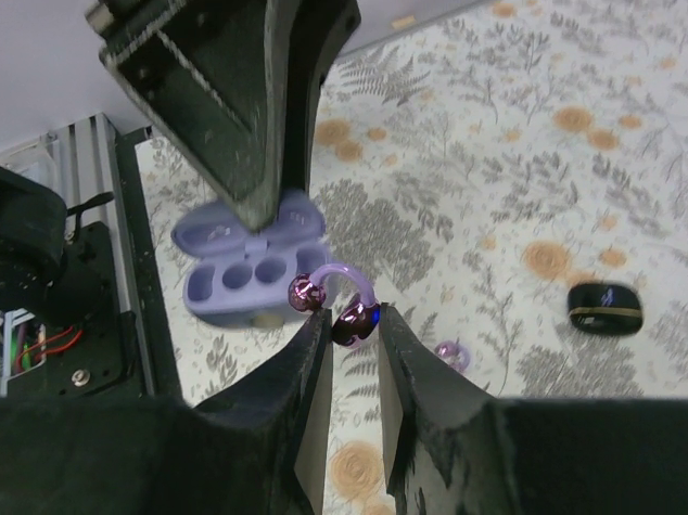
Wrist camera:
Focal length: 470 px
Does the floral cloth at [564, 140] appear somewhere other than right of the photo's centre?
No
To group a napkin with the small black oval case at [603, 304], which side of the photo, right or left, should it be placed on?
Right
